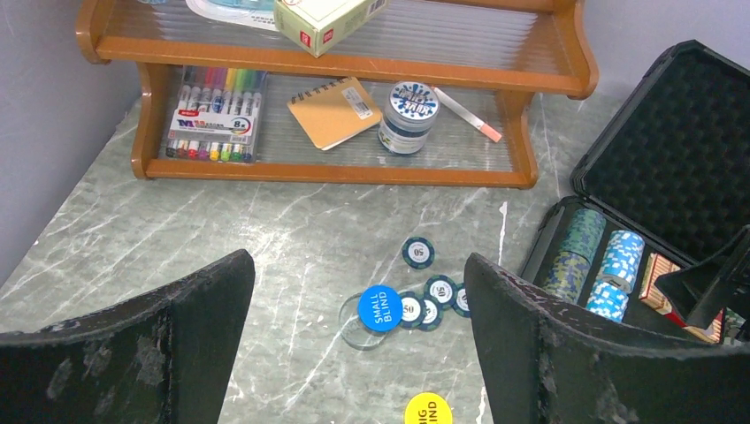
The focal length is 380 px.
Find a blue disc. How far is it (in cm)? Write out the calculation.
Position in the image: (378, 308)
Edges: (380, 285), (380, 331)
Size in the image = 331 - 285 = 46 px
Physical size ≈ 4.9 cm
Depth = focal length * physical size / size in the image = 380 * 4.9 / 46 = 40.5 cm
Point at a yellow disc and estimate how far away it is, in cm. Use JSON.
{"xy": [433, 406], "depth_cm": 39.4}
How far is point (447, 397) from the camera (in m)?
0.403
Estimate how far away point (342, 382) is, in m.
0.391
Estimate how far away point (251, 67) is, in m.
0.349
